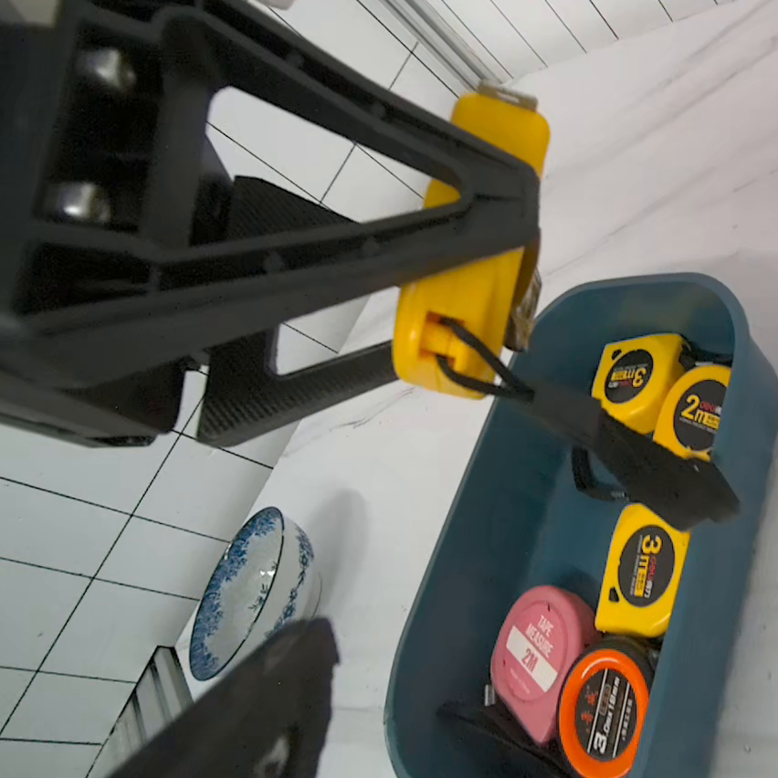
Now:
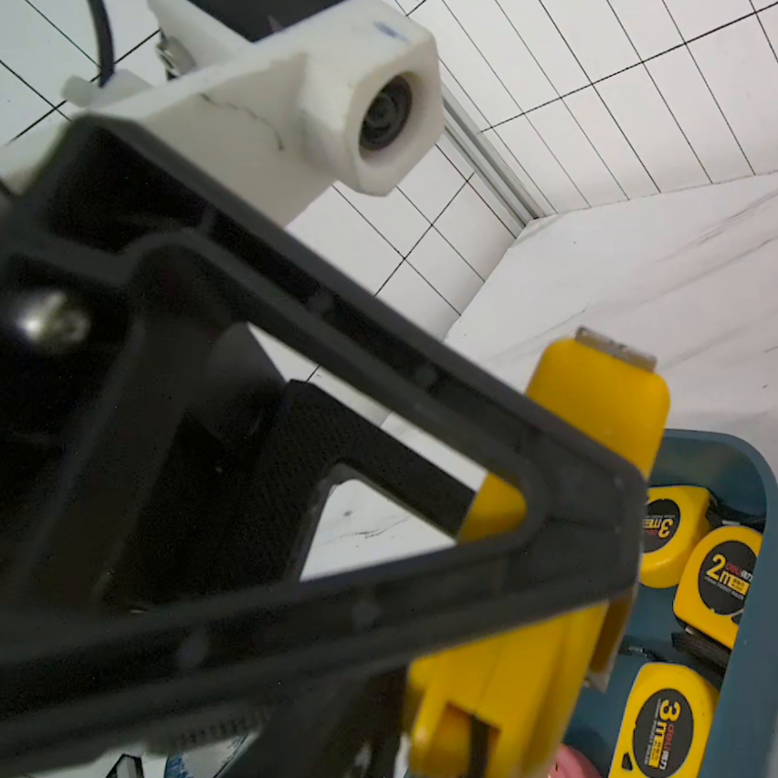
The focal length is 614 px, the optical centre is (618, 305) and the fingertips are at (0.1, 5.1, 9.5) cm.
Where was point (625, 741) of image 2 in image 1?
[611, 576]
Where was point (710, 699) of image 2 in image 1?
[688, 531]
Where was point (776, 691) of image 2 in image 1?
[755, 516]
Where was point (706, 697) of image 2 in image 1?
[684, 530]
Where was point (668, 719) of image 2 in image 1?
[650, 552]
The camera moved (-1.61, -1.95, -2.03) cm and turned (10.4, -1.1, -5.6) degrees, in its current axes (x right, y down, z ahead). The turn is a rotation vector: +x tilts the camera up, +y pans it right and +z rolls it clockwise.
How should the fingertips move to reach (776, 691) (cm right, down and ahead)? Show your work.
Same point in image 1: (755, 516)
Lens distortion: small
Corrected for the turn = (755, 516) rotated by (-10.4, 1.1, 5.6) degrees = (751, 666)
Shift in x = 751 - 776 = -25 px
Pixels from centre = 751 - 618 = 133 px
Depth = (focal length * move right - pixels from centre * move ahead) / shift = (614 * (-1.61) - 133 * (-2.03)) / (-25) = (-988.54 - (-269.99)) / (-25) = -718.55 / (-25) = 28.7 cm
Right of the camera: about 7.5 cm
Down from the camera: about 16.8 cm
Offset = (right, down, depth) - fingertips = (7.5, 16.8, 28.7) - (0.1, 5.1, 9.5) = (7.4, 11.7, 19.2) cm
Between the fingers? no
